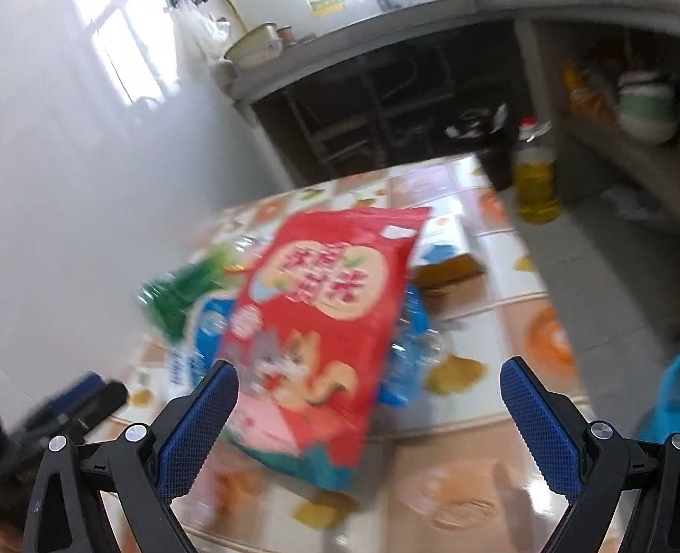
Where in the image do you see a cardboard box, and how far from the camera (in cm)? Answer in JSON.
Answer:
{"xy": [447, 255], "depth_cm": 27.7}

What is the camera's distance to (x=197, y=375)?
0.252 meters

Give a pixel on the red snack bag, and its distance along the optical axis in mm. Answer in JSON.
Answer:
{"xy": [321, 329], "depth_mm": 192}

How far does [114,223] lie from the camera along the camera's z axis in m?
0.501

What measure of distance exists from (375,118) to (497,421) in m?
1.421

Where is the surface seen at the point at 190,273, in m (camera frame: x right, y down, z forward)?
(-0.174, -0.003, 0.346)

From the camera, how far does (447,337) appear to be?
25.1 cm

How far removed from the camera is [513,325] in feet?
0.746

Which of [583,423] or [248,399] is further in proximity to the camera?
[248,399]

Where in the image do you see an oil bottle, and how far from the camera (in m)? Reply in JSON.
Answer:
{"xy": [536, 176], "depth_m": 0.853}

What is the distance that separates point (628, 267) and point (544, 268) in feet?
0.892

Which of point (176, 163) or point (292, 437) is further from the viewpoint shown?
point (176, 163)

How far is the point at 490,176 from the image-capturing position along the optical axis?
1094mm

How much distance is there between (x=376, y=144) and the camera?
58.62 inches

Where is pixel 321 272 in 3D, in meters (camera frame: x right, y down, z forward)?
(-0.013, -0.003, 0.221)

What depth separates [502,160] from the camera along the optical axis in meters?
1.031

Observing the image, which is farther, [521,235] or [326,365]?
[521,235]

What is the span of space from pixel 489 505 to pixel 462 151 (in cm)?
117.1

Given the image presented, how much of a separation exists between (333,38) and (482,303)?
40.01 inches

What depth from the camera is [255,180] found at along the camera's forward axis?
110.2 centimetres
